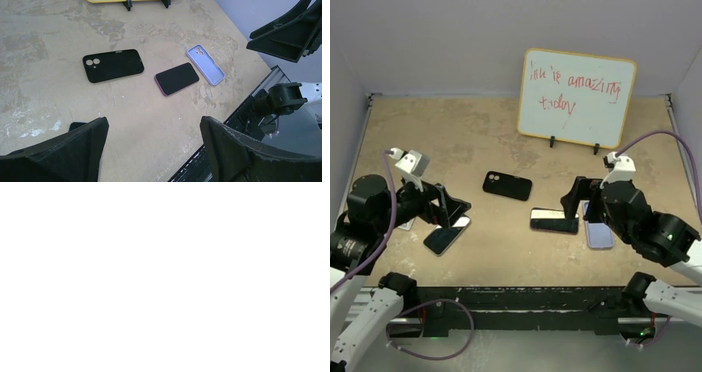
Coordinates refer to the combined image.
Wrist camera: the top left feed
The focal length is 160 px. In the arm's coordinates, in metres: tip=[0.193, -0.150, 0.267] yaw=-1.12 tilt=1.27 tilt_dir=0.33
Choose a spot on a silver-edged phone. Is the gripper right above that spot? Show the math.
Silver-edged phone: at (177, 79)
Spot straight below the gripper: (117, 146)
Offset right in the image ≈ 0.153 m
Offset up in the image ≈ 0.198 m
Image right, in the arm's axes = (cos(yaw), sin(yaw)) = (cos(-1.12), sin(-1.12)) = (0.436, -0.900)
Image up, in the arm's axes = (-sin(yaw), cos(yaw)) = (0.900, 0.436)
Move = offset right × image right + offset up × image up = 0.153 × (0.436, -0.900) + 0.198 × (0.900, 0.436) = (0.245, -0.051) m
New position = tip + move = (0.193, -0.150) + (0.245, -0.051) = (0.438, -0.201) m
Length of the move = √(0.245² + (-0.051)²) = 0.250 m
Lined up (within 0.02 m)? 0.250 ≥ 0.02, so no
